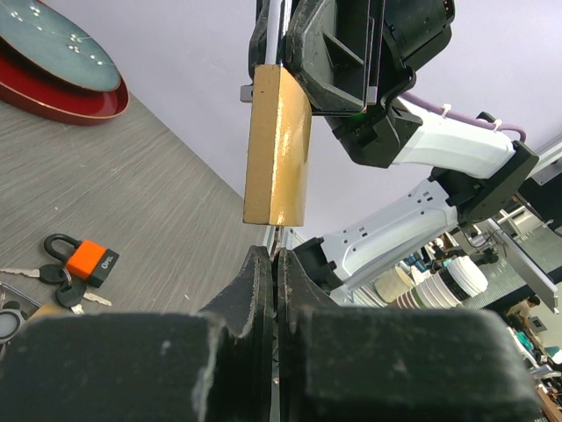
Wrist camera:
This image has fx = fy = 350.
900 mm: is the spot at column 137, row 257 farther than that from the camera? Yes or no?
No.
500 mm: is the spot at column 370, row 88 farther than that from the camera? Yes or no?
No.
1000 mm: is the spot at column 25, row 113 farther than that from the camera? Yes or no?
No.
1600 mm: is the spot at column 114, row 52 farther than that from the camera? Yes or no?
No.
200 mm: is the spot at column 443, row 123 farther than that from the camera? Yes or no?
Yes.
